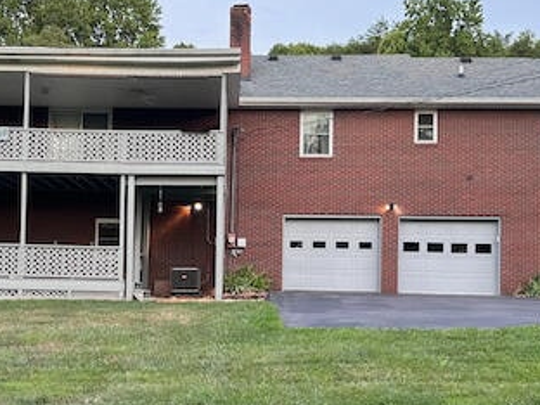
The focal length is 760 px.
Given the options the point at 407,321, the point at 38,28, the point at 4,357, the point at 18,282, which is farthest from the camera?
the point at 38,28

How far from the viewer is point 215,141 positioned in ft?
55.2

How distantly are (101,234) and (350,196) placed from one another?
22.1ft

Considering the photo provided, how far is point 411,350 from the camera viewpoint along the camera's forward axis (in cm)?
908

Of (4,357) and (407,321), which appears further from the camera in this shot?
(407,321)

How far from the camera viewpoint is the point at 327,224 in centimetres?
2003

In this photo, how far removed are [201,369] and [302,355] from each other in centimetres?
137

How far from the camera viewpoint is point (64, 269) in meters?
16.2

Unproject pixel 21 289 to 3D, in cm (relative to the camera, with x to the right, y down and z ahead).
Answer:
(-537, 188, 1598)

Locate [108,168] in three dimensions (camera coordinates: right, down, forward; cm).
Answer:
(-359, -75, 1667)

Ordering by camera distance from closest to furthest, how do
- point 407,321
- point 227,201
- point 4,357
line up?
point 4,357 → point 407,321 → point 227,201

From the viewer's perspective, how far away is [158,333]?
35.6 feet

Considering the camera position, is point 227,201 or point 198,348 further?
point 227,201

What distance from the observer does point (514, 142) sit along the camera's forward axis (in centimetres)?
2014

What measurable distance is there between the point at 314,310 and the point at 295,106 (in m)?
7.11

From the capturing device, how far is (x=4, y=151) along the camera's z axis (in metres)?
16.6

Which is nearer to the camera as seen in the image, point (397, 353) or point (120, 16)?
point (397, 353)

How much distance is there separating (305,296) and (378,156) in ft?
14.6

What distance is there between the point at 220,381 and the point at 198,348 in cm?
218

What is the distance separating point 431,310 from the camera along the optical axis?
566 inches

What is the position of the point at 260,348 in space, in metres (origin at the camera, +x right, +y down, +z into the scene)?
(-0.12, 1.82, 9.39)

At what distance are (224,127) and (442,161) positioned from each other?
251 inches

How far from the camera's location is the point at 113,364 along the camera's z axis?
26.9ft
